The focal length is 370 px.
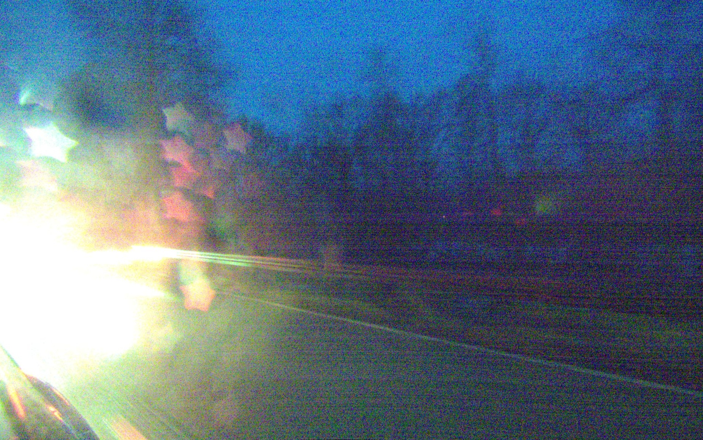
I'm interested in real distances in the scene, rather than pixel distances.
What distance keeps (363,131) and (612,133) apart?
99.6 ft

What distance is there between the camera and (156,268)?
24.0 ft

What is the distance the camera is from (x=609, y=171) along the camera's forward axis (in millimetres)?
21789

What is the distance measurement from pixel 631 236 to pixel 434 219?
30706mm

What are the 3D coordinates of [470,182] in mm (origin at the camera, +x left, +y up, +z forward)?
(-17894, 5044, 52540)

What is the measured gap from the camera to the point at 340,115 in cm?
230

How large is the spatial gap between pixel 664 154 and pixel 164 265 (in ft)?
119

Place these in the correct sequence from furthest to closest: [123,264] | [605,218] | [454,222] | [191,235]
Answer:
[191,235] > [454,222] > [605,218] > [123,264]

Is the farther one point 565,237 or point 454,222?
point 454,222

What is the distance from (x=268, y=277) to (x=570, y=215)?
61.5 ft

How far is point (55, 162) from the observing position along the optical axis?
110 ft

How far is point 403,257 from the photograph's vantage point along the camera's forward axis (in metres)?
32.3

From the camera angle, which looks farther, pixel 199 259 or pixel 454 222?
pixel 454 222

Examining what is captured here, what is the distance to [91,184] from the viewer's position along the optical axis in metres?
36.2

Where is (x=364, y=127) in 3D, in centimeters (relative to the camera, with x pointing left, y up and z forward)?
(-9, 40, 167)

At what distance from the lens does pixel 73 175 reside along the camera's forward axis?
37.9m

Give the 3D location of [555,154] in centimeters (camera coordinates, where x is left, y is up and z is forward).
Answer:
(-1615, 477, 2816)

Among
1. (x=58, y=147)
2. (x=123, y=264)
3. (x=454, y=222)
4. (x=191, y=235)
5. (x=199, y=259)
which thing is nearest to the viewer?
(x=123, y=264)

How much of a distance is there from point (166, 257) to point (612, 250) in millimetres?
23382

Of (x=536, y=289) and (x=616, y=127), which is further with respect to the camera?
(x=536, y=289)

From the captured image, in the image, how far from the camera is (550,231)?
2641 centimetres

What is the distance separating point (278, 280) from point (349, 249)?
39.3m

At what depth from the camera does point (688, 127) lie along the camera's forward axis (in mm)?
27589
